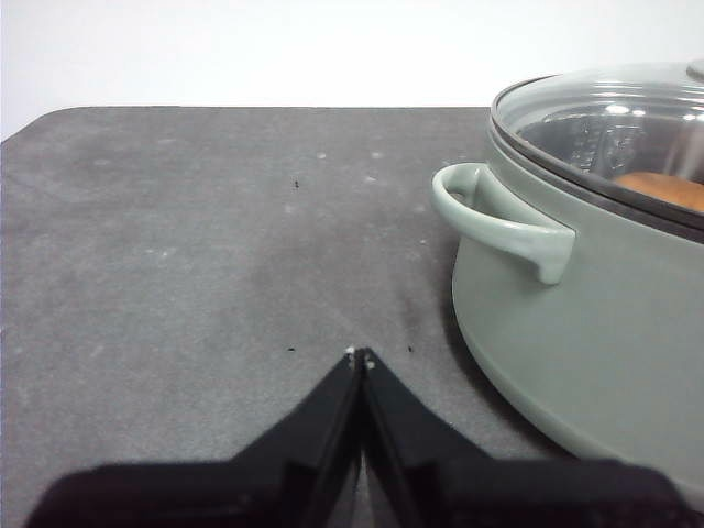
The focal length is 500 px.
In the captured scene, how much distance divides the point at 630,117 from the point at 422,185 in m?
0.22

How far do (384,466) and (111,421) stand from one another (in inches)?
8.44

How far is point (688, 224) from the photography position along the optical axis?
6.29 inches

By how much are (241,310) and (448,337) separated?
137mm

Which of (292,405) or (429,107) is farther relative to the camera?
(429,107)

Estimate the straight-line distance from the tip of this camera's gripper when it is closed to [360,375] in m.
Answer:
0.02

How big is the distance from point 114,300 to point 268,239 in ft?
0.41

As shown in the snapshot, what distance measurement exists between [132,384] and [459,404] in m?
0.18

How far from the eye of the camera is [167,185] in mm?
493

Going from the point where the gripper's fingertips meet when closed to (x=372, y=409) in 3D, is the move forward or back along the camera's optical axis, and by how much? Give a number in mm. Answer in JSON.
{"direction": "back", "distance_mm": 34}

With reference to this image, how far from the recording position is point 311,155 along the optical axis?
1.885 ft

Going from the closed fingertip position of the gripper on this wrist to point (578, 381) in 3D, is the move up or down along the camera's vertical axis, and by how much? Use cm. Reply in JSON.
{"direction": "down", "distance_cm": 2.1}

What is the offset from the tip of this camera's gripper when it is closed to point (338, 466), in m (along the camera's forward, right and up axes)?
(-0.041, -0.004, -0.010)

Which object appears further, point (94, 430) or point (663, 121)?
point (663, 121)

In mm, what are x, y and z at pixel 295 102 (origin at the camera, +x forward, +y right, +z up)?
(740, -96, 240)

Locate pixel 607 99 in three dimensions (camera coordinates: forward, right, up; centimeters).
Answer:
(32.1, 15.8, 10.6)

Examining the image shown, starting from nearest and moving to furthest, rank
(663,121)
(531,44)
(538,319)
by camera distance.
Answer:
1. (538,319)
2. (663,121)
3. (531,44)

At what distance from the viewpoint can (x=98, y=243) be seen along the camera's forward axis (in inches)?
15.70

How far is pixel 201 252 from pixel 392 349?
0.585ft

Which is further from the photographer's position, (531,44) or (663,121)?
(531,44)

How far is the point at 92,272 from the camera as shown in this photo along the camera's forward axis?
1.199ft

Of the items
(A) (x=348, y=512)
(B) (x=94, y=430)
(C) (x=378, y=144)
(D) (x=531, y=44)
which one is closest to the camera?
(A) (x=348, y=512)

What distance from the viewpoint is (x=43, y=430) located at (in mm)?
249

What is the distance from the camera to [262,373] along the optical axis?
286 mm

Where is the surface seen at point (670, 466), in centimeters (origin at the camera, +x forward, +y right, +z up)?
(19.2, 11.9, -7.8)

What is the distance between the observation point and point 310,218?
0.45 m

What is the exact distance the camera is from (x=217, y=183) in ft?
1.65
